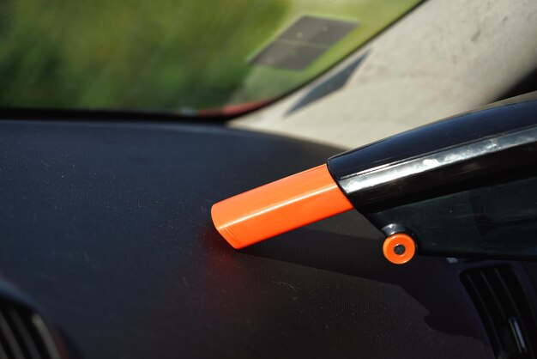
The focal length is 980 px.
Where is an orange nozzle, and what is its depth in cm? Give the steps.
Location: (278, 206)
Endpoints: (216, 227), (338, 189)
Span in pixels = sqrt((338 - 216)^2 + (227 - 189)^2) = 128 px
Physical span ≈ 8.0 cm
Distance from the camera = focal length * physical span / span in pixels = 980 * 8.0 / 128 = 61.2 cm
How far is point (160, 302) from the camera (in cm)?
56.9
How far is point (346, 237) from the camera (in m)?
0.70
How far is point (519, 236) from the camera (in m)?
0.60
